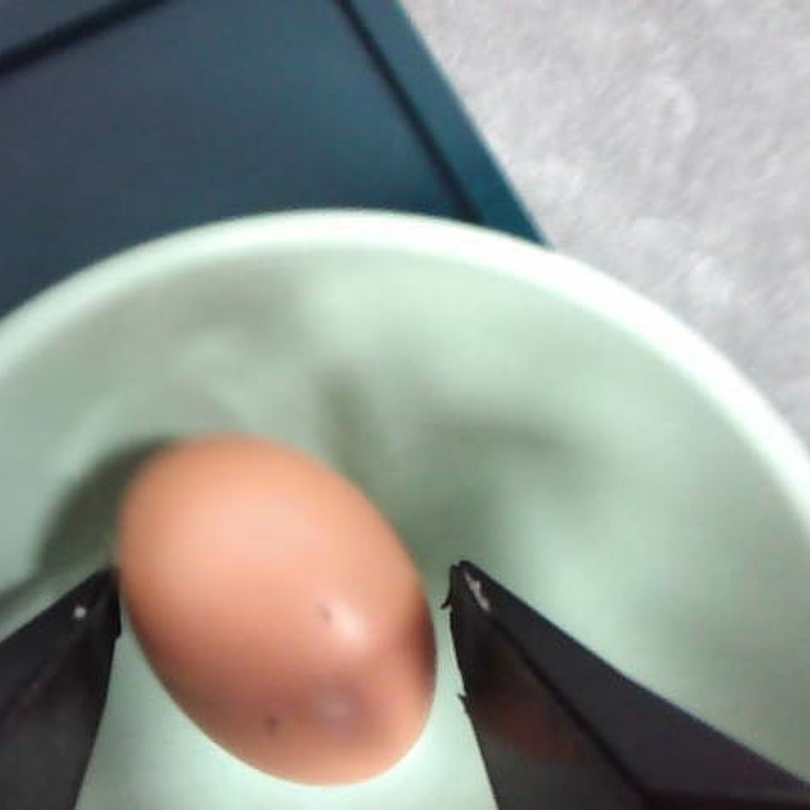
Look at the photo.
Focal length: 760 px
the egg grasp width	3.9 centimetres
